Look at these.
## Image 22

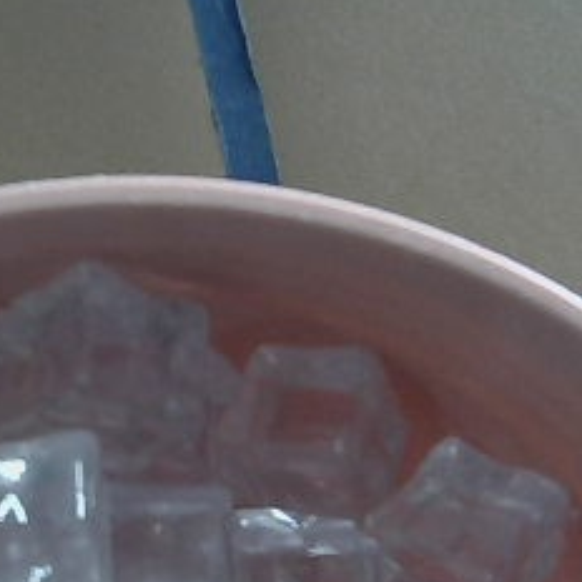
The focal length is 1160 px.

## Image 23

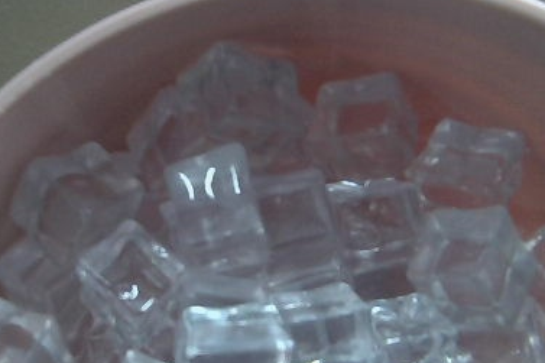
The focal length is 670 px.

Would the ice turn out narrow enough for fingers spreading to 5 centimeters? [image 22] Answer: Yes.
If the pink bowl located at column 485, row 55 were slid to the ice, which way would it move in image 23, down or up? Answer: down
